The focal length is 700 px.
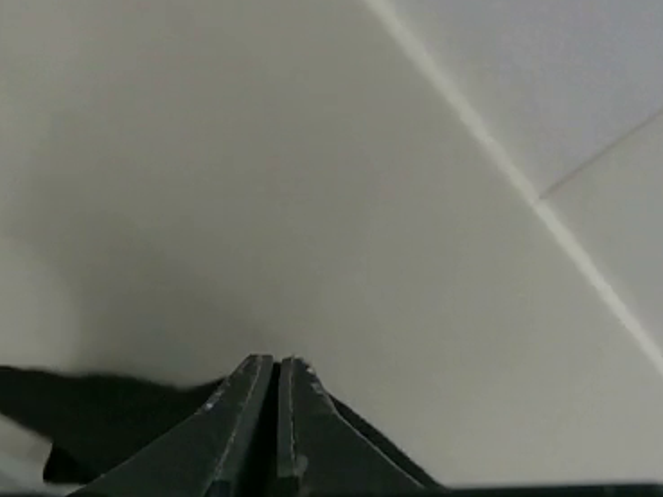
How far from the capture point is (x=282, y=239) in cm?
56.5

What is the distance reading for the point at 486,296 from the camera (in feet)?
2.128

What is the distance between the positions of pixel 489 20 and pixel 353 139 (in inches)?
5.03

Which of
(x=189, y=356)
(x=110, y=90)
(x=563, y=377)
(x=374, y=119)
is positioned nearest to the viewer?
(x=110, y=90)

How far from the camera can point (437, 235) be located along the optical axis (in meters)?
0.596

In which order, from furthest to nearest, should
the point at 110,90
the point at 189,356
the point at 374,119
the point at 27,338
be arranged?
the point at 189,356 > the point at 27,338 > the point at 374,119 > the point at 110,90

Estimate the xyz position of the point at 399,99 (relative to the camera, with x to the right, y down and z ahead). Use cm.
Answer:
(4.9, -10.8, 52.2)

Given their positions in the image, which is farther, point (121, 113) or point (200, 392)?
point (200, 392)

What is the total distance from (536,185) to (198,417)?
55.4cm

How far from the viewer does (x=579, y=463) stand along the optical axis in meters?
0.839

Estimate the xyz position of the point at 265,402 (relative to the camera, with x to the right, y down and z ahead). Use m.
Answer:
(-0.012, 0.027, 0.121)

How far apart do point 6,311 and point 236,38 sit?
0.949 feet

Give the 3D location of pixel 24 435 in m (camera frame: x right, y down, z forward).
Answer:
(-0.291, 0.177, 0.638)

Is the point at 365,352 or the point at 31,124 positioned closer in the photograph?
the point at 31,124

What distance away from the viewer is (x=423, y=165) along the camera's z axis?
555 millimetres

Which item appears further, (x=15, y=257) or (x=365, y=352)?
(x=365, y=352)

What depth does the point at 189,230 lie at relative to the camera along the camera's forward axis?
21.39 inches

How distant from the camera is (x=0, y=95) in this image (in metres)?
0.456

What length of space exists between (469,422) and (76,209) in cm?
46.9

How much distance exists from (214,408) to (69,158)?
427mm

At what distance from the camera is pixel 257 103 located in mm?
496

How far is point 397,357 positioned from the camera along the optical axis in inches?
26.47

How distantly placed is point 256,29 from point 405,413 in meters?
0.425
